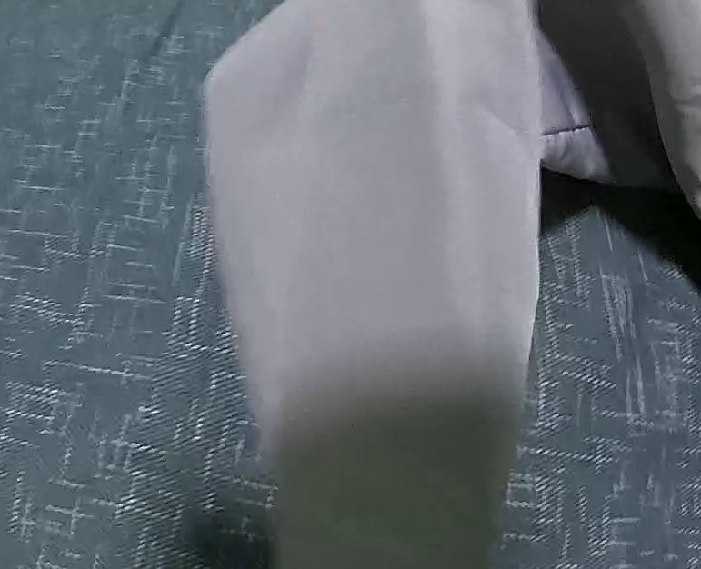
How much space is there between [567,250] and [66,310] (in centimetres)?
15.7

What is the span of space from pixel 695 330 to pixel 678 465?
50 millimetres

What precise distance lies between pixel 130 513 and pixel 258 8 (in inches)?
8.57

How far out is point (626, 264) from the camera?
0.175 m

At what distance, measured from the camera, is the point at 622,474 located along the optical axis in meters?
0.139

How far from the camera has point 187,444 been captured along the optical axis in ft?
0.428

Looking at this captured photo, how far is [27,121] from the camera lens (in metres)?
0.190

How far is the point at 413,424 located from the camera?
84 millimetres

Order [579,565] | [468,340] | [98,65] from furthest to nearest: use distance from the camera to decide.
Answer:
[98,65], [579,565], [468,340]

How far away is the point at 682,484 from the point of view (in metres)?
0.139

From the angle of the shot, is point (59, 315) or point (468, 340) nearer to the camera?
point (468, 340)

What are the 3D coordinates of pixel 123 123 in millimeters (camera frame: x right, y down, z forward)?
(-82, -63, 189)

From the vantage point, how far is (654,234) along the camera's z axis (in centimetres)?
18.6

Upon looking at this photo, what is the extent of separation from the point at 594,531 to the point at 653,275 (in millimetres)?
92

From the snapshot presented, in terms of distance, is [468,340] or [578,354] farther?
[578,354]

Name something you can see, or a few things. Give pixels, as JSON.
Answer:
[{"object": "jacket", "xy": [375, 195]}]

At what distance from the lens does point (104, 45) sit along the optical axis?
21.7cm

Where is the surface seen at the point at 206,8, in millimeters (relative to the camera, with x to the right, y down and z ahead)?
(-66, -133, 235)
